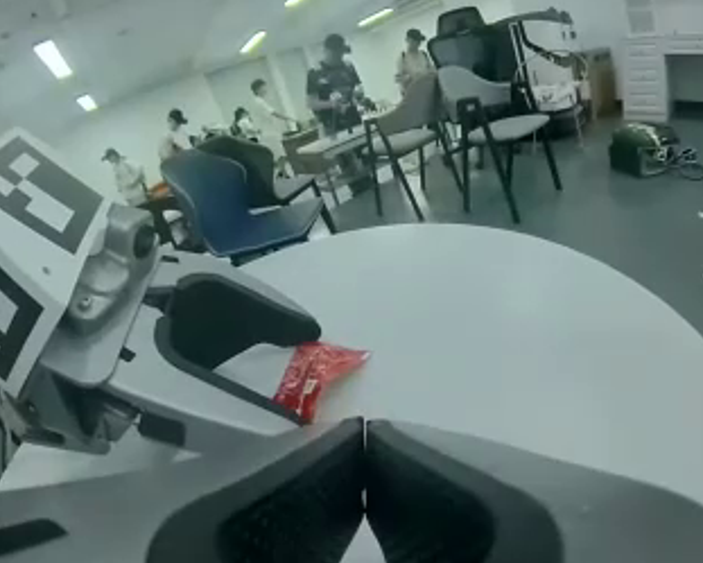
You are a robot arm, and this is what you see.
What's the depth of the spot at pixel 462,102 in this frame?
That's 1548 mm.
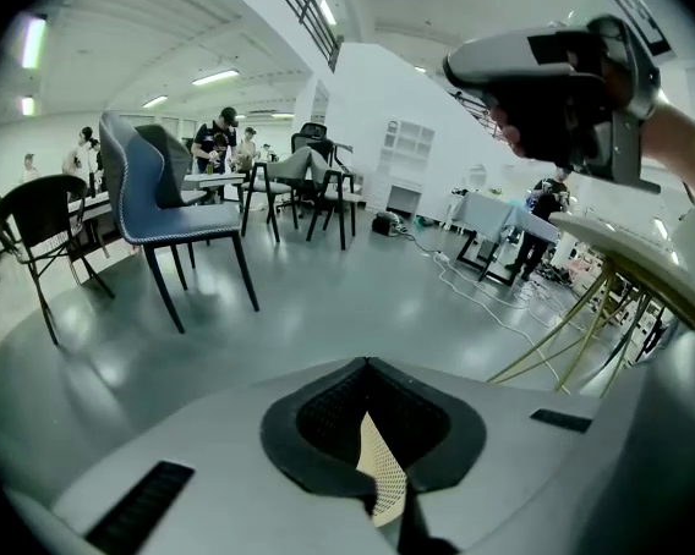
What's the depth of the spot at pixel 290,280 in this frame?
That's 1207 mm.
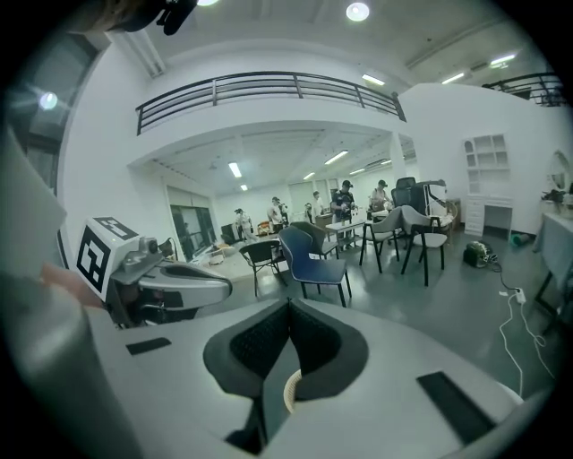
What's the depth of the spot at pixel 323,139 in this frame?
That's 3069 mm.
